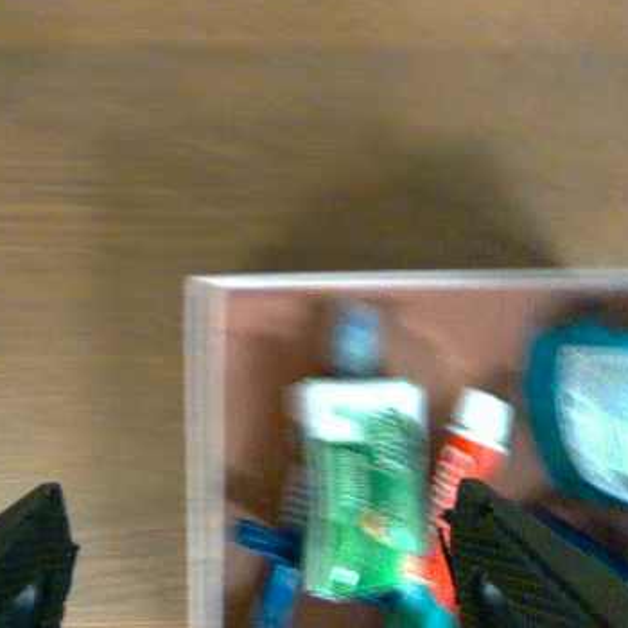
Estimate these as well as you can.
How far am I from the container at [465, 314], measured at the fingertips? 0.222 metres.
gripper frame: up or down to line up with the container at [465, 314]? Down.
